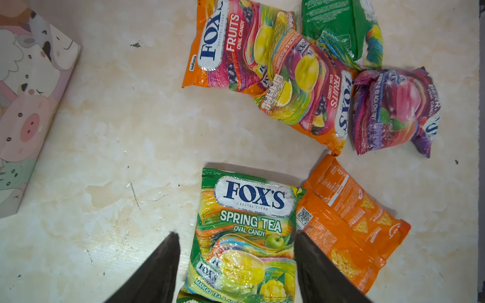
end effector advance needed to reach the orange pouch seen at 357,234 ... 9cm.
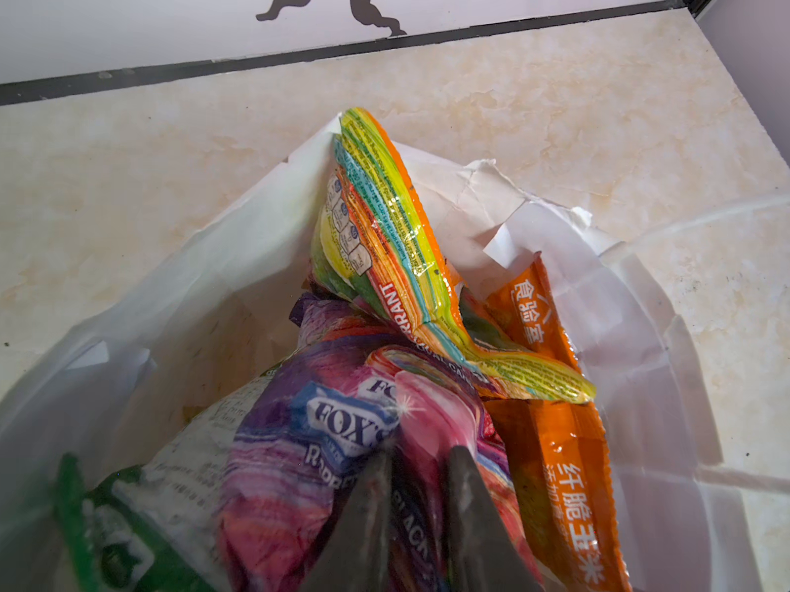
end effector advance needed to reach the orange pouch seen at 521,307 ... 7cm.
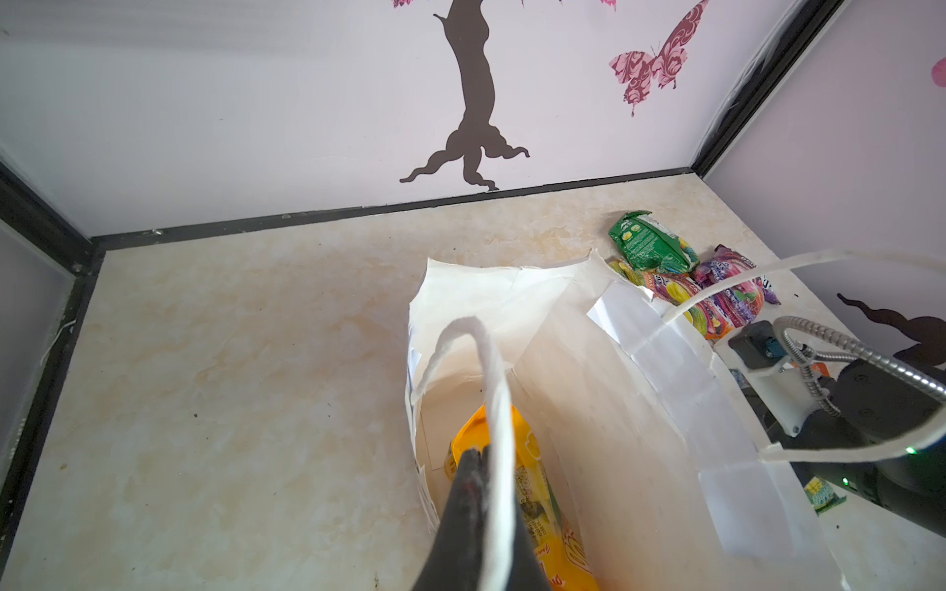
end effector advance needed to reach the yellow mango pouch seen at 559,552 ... 9cm.
